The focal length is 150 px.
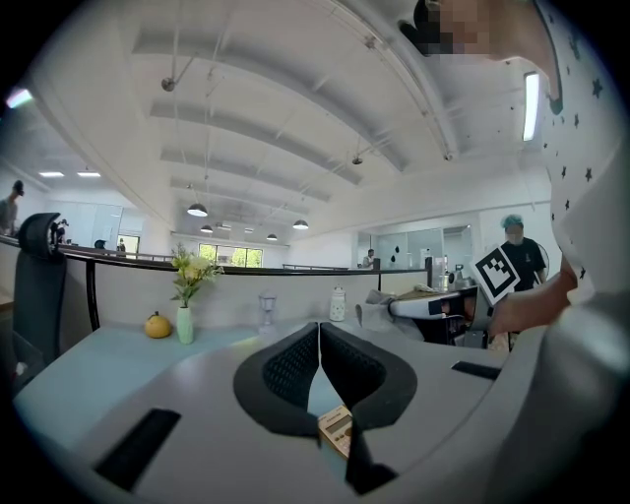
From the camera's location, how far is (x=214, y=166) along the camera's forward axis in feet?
10.713

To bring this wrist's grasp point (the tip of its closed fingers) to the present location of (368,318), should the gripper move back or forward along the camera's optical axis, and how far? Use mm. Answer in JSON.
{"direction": "forward", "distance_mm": 75}

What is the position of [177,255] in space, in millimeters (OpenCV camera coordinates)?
(-434, 15, 368)

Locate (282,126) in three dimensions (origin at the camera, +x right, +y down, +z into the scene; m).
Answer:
(-0.699, -2.567, 2.505)

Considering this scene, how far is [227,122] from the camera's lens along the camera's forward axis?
7.168ft

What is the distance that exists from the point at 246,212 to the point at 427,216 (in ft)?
19.785

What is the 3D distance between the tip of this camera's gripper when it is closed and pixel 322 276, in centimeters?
77.7

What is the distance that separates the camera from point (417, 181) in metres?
3.127

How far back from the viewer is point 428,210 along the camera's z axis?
295.7 centimetres

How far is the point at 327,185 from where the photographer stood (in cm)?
463.0

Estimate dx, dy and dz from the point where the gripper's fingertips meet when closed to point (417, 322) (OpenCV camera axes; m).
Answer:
(0.137, 0.049, 0.066)

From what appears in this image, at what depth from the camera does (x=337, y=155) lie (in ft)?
11.004

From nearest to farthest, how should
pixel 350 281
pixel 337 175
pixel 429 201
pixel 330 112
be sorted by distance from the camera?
pixel 350 281 < pixel 330 112 < pixel 429 201 < pixel 337 175

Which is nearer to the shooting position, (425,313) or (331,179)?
(425,313)

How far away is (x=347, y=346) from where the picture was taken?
7.5cm

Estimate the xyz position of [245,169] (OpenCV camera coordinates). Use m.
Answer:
(-2.032, -2.344, 3.762)

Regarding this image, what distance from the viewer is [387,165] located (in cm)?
337.8

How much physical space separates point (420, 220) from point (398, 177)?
4.430ft

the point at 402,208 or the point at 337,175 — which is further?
the point at 337,175

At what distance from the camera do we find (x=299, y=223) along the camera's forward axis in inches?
189.45

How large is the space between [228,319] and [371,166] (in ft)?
14.457

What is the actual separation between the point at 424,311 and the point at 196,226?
6.622 meters

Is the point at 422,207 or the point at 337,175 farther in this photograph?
the point at 337,175

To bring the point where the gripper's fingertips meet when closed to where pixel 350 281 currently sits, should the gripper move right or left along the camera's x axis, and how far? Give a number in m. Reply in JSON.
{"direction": "right", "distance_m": 0.240}

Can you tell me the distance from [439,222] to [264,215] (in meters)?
6.251

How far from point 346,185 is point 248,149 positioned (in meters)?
3.032

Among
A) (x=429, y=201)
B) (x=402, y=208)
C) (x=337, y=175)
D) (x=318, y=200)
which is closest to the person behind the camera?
(x=429, y=201)
